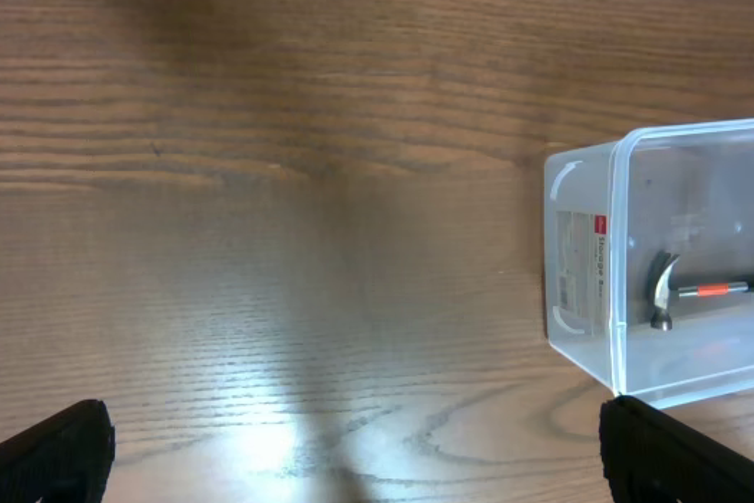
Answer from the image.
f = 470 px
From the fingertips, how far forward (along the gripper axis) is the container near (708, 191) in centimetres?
33.0 centimeters ahead.
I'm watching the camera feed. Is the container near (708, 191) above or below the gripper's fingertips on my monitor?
In the picture, the container near (708, 191) is above the gripper's fingertips.
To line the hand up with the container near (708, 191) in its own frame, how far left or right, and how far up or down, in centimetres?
It's 30.0 centimeters right and 6.0 centimeters down.
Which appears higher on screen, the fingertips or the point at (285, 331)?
In the picture, the point at (285, 331) appears higher than the fingertips.
